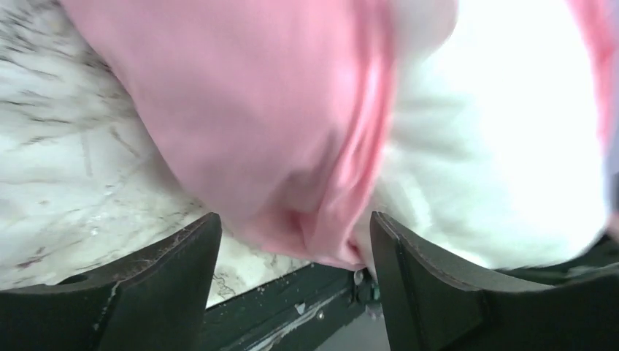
- If the image were mistakenly rotated a full 360 degrees, which side of centre would the pillow at (496,146) land on, left or right?
- right
- Swinging the camera left or right would put the pillow at (496,146) closer to the centre of view. Which is it?
- right
